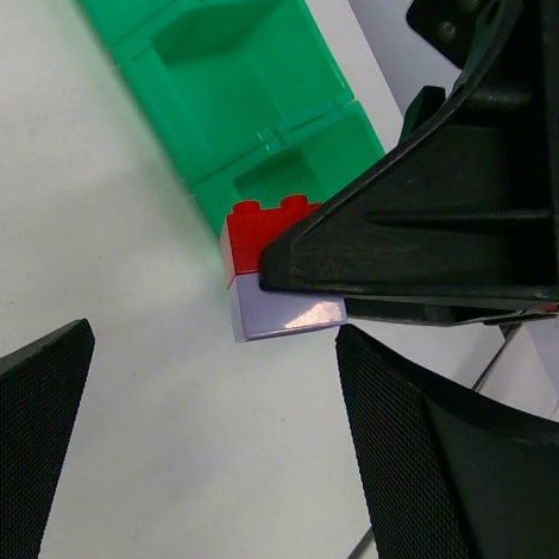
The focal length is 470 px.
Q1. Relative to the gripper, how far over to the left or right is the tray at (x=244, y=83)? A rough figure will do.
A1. 15mm right

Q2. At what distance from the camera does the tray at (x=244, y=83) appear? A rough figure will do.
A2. 462mm

